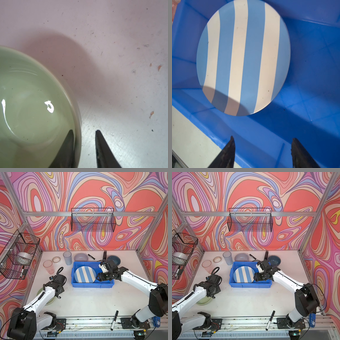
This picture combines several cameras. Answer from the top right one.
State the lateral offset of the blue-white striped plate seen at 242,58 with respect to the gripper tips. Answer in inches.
Left: 1.5 inches.

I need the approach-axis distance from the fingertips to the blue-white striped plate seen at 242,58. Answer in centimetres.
12.9 centimetres.

